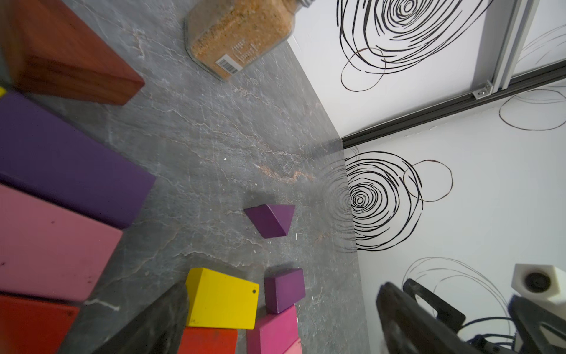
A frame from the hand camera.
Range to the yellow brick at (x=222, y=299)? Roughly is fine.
~14cm.
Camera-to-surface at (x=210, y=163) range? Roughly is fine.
~17cm.
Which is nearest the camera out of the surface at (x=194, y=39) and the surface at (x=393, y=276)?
The surface at (x=194, y=39).
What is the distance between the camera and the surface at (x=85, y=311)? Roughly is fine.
~9cm.
